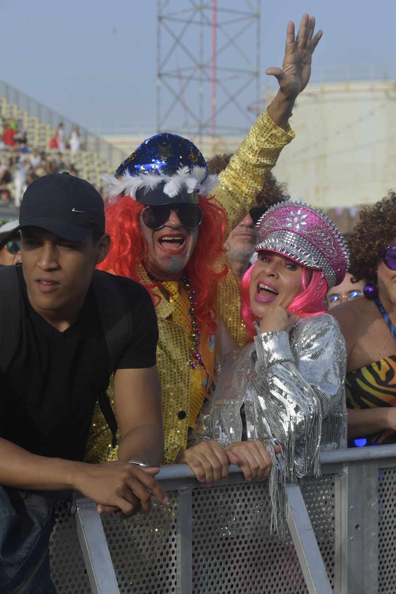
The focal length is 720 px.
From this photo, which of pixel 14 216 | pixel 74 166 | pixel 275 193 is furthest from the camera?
pixel 74 166

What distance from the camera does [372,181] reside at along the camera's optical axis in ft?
104

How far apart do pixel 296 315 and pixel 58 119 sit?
96.7 feet

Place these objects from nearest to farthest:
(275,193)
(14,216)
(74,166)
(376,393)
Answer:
(376,393), (275,193), (14,216), (74,166)

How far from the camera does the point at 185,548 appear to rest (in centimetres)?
210

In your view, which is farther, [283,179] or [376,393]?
[283,179]

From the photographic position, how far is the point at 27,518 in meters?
1.85

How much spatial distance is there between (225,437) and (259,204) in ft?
6.38

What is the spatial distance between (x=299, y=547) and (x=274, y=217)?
1424mm

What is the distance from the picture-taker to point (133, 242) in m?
2.76

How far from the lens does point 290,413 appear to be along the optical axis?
238 centimetres

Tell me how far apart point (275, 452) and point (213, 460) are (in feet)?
0.83

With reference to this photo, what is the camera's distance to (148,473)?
1.86 meters

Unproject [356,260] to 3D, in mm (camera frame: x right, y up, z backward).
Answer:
(781, 181, -3559)

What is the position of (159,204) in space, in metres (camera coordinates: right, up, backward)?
(-0.14, 0.35, -2.74)

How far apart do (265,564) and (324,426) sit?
57 cm

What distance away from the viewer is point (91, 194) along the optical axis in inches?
79.2

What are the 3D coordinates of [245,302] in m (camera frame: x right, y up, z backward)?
(0.20, -0.02, -3.14)

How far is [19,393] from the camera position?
192cm

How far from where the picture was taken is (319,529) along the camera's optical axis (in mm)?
2344

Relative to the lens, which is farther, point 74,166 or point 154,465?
point 74,166

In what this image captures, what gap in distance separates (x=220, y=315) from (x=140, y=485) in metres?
1.40
